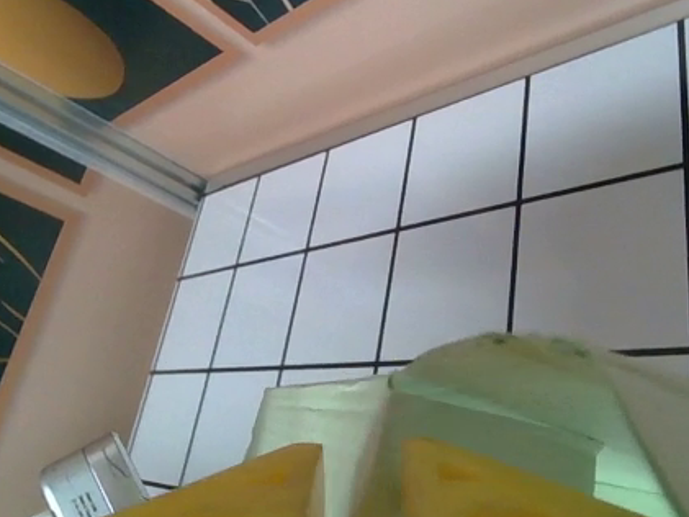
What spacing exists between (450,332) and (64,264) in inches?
17.76

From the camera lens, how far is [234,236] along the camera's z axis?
2.081 feet

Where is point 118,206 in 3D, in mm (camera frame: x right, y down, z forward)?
(-254, -58, 726)

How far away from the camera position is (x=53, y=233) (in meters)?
0.671

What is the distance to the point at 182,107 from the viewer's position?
0.633 metres

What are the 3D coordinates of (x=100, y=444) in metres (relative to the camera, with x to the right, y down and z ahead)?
(-0.074, 0.056, 0.197)

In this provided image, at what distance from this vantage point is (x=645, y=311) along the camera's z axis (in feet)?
1.053

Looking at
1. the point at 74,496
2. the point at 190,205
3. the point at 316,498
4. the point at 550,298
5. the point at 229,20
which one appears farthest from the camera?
the point at 190,205

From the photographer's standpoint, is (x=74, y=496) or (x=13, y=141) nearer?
(x=74, y=496)

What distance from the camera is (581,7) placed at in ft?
1.363

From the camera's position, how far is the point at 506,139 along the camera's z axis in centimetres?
43.1

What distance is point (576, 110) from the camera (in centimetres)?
39.8

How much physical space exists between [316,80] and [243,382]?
26.2 cm

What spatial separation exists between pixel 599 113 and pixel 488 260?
0.111 meters

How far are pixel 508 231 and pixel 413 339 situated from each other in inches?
3.63

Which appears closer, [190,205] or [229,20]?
[229,20]

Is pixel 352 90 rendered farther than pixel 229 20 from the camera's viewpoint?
Yes

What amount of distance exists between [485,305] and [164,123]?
42.4 cm

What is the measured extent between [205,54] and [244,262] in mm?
188

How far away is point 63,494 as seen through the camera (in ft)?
0.617

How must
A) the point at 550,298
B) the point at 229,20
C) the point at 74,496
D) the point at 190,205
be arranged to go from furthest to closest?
the point at 190,205 > the point at 229,20 > the point at 550,298 > the point at 74,496

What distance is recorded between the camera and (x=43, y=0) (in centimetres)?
52.3

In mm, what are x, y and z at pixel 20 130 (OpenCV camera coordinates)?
(-330, -131, 654)
